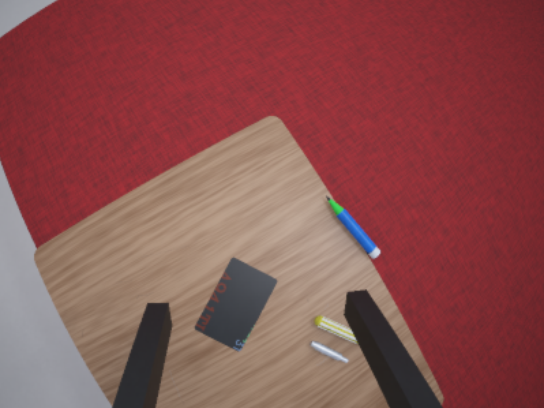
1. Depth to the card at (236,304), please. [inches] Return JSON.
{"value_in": 13.3}
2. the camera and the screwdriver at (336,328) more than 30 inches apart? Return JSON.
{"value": false}
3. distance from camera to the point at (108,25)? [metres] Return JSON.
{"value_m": 0.385}
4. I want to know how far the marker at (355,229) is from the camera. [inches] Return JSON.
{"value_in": 14.2}
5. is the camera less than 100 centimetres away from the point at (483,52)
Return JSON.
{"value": true}
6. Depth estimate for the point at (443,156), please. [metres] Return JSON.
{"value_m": 0.414}
